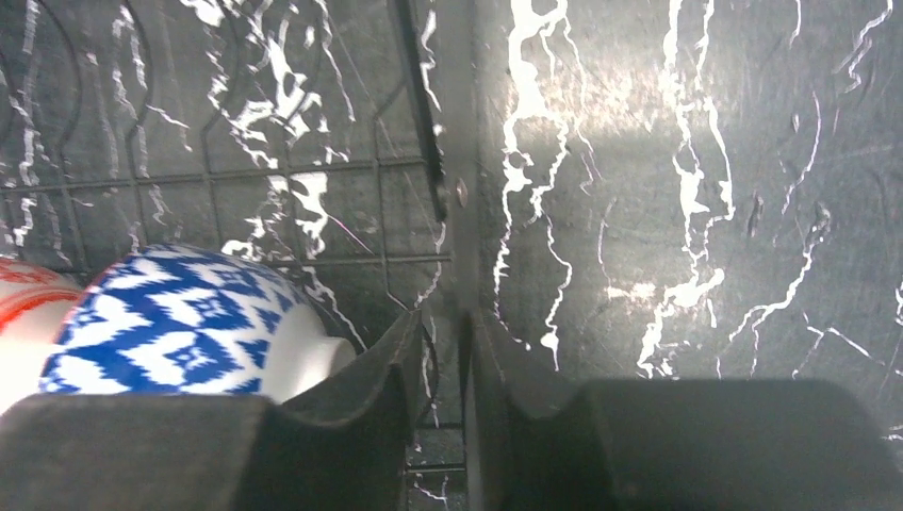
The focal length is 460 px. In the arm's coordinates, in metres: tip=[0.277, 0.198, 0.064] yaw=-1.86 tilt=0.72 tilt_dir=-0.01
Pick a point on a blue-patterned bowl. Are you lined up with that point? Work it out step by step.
Blue-patterned bowl: at (190, 324)
Spot straight below the gripper: (459, 280)
Error right in the picture ≈ -0.053 m
Error up in the picture ≈ 0.007 m (measured in the arm's xy plane; from this camera angle, the point appears below the landing spot)
Picture right, in the arm's axes = (cos(yaw), sin(yaw)) = (cos(-1.86), sin(-1.86)) = (-0.285, -0.958)
Picture up, in the arm's axes = (-sin(yaw), cos(yaw)) = (0.958, -0.285)
Move = error right × picture right + error up × picture up = -0.053 × (-0.285, -0.958) + 0.007 × (0.958, -0.285) = (0.022, 0.049) m
Target = tip + move = (0.277, 0.198) + (0.022, 0.049) = (0.299, 0.247) m
Length of the move = √(0.022² + 0.049²) = 0.054 m
Lined up (within 0.02 m)? 0.054 ≥ 0.02, so no
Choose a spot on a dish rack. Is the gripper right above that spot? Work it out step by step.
Dish rack: at (51, 188)
Spot straight below the gripper: (459, 280)
Error right in the picture ≈ -0.205 m
Error up in the picture ≈ 0.038 m
Picture right, in the arm's axes = (cos(yaw), sin(yaw)) = (cos(-1.86), sin(-1.86)) = (-0.285, -0.958)
Picture up, in the arm's axes = (-sin(yaw), cos(yaw)) = (0.958, -0.285)
Move = error right × picture right + error up × picture up = -0.205 × (-0.285, -0.958) + 0.038 × (0.958, -0.285) = (0.095, 0.186) m
Target = tip + move = (0.277, 0.198) + (0.095, 0.186) = (0.372, 0.384) m
Length of the move = √(0.095² + 0.186²) = 0.209 m
Lined up (within 0.02 m)? 0.209 ≥ 0.02, so no
